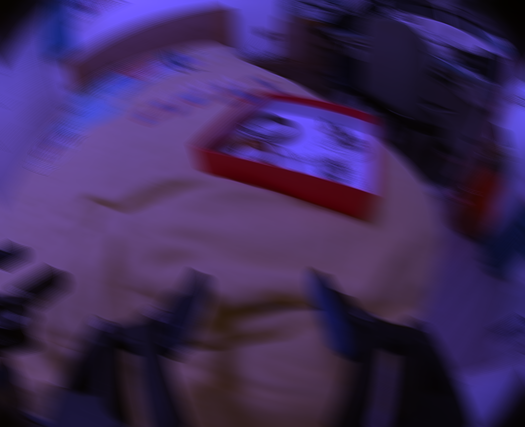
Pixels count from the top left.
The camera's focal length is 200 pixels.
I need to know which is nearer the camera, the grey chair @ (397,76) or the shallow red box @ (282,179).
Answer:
The shallow red box.
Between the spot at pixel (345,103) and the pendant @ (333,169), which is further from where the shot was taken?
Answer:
The spot at pixel (345,103).
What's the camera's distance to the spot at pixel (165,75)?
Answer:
751 millimetres.
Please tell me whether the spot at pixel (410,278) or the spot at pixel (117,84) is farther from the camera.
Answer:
The spot at pixel (117,84).
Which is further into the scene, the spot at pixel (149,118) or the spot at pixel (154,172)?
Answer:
The spot at pixel (149,118).
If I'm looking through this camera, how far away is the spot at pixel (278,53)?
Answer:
1437 millimetres.
